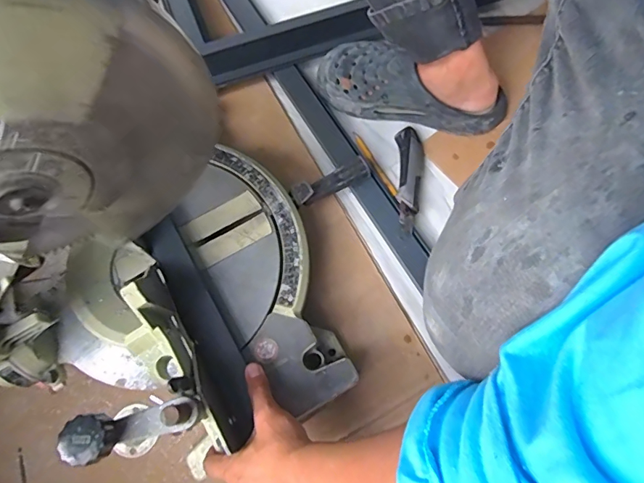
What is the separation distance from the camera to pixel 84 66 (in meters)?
0.249

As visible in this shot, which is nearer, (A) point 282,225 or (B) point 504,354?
(B) point 504,354

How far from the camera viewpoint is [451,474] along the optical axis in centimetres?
20.0

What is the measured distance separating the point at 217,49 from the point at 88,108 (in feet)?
1.376

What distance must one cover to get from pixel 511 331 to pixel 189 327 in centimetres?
37.4

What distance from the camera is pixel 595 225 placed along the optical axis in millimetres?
218

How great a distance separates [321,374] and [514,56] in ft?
1.872

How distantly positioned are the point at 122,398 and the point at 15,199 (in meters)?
0.356

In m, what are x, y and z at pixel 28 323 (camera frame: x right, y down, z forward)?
(-0.283, 0.080, 0.452)

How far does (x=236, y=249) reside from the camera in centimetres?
54.5

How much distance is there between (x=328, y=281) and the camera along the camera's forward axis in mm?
614

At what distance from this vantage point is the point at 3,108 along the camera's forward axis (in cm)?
24.4

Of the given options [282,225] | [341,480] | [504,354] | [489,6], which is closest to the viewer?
[504,354]

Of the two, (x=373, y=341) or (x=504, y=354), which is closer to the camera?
(x=504, y=354)

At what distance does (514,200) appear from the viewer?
24.0 centimetres

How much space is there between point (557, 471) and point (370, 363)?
1.378ft

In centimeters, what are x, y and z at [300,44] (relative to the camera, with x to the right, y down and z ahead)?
(-3.1, -29.3, 67.7)

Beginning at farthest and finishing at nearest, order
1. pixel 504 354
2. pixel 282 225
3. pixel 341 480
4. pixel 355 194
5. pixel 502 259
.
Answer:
1. pixel 355 194
2. pixel 282 225
3. pixel 341 480
4. pixel 502 259
5. pixel 504 354

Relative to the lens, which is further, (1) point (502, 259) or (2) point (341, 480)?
(2) point (341, 480)

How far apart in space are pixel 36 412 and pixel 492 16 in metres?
0.875

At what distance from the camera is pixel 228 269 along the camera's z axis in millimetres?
538

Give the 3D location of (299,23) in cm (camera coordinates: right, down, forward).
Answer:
(-3.2, -31.5, 65.8)

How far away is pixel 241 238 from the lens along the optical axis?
0.548 metres
